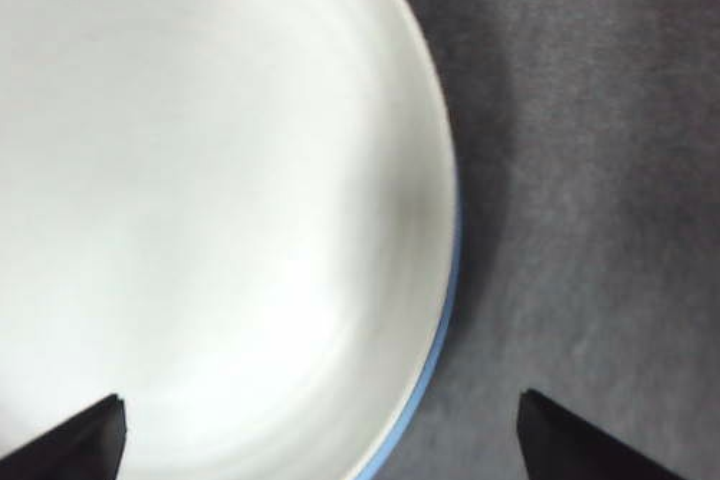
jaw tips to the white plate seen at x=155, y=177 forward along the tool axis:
10.4 cm
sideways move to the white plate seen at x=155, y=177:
Left: 5.5 cm
